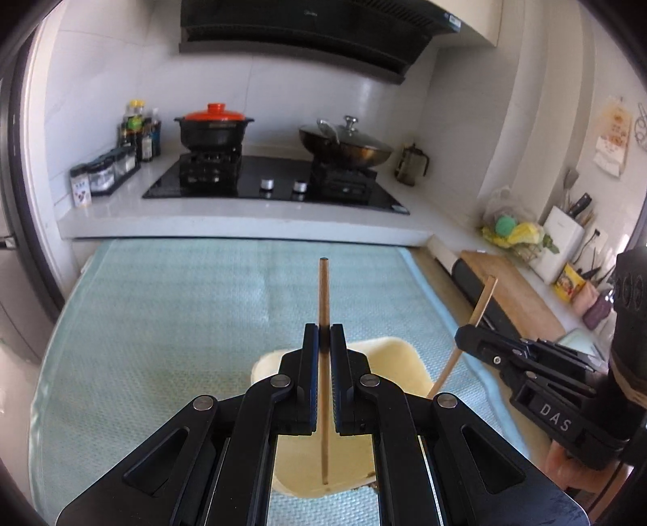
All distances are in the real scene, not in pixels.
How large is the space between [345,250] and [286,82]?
74.0 cm

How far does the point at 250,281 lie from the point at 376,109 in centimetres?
93.1

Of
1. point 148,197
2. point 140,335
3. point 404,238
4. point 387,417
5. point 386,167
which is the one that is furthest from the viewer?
point 386,167

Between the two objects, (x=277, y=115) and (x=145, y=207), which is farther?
(x=277, y=115)

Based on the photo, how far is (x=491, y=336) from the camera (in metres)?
0.126

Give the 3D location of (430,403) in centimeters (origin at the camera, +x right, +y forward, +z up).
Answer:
(3.6, 6.7, -4.4)

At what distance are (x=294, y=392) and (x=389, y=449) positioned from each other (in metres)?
0.039

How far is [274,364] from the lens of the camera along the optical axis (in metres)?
0.196

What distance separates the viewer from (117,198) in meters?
0.473

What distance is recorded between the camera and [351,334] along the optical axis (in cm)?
39.4

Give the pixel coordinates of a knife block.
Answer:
(560, 239)

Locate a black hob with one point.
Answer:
(275, 182)

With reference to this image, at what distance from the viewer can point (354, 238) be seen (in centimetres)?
59.9

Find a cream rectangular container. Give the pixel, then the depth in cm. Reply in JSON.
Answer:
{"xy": [398, 358], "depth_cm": 23.7}

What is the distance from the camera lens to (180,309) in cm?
35.4

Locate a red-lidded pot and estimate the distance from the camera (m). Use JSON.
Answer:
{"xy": [214, 128], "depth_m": 0.557}

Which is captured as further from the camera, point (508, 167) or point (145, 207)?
point (508, 167)

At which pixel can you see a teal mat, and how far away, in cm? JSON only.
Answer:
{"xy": [162, 324], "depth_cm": 32.2}

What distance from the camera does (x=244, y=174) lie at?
0.692 m

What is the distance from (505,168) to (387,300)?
69.4cm

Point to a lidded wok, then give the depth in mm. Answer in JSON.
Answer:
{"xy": [348, 144], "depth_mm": 615}

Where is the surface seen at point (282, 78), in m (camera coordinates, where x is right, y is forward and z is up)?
(-0.150, 0.763, 0.740)

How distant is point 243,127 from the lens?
0.633 meters
